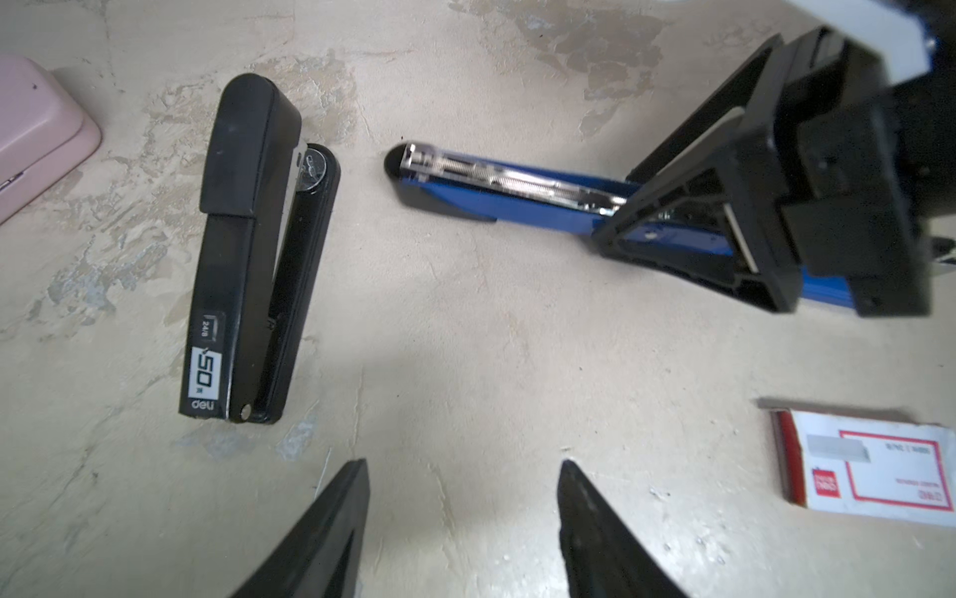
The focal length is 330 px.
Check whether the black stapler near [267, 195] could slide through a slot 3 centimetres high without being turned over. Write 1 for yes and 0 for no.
0
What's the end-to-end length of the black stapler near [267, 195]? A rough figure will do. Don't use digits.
fourteen centimetres
